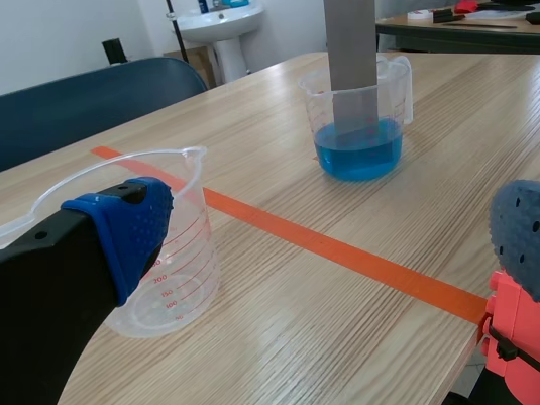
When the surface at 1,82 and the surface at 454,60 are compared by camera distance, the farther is the surface at 1,82.
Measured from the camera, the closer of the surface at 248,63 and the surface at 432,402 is the surface at 432,402.
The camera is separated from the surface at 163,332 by 0.23 m.
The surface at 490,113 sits 0.43 m from the camera.
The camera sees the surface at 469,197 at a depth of 0.30 m.
